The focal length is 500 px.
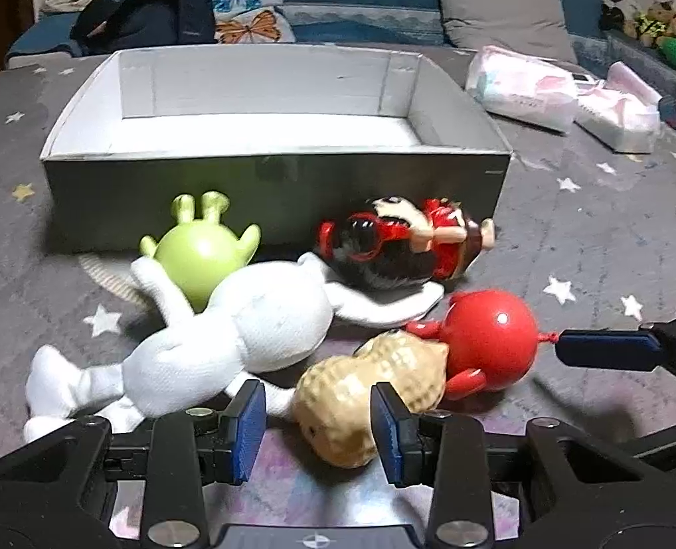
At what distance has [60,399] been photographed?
7.39 inches

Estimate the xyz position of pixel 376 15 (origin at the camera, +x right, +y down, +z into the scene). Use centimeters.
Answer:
(16.1, -103.8, 179.2)

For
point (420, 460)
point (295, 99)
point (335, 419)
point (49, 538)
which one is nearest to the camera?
point (49, 538)

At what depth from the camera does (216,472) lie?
0.102 metres

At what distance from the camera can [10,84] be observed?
491mm

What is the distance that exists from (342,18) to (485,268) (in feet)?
5.814

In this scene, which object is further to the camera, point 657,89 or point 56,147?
point 657,89

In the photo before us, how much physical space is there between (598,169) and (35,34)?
1380mm

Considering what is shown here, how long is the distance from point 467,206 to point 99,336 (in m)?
0.232

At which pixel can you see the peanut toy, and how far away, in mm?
(340, 403), 184 mm

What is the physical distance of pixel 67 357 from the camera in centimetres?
22.6

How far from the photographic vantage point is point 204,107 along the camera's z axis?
16.34 inches

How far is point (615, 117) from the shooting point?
0.483 meters

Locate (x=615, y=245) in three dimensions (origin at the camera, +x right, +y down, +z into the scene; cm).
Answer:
(22.3, -2.3, 35.3)

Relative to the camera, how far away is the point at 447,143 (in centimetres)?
38.1

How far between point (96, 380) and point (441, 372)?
0.489 feet

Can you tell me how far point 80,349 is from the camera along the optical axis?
0.231 meters

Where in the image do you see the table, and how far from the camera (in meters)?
(647, 238), 0.369 meters

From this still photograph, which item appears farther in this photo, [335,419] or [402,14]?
[402,14]

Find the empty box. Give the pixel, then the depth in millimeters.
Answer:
(275,192), 272 millimeters
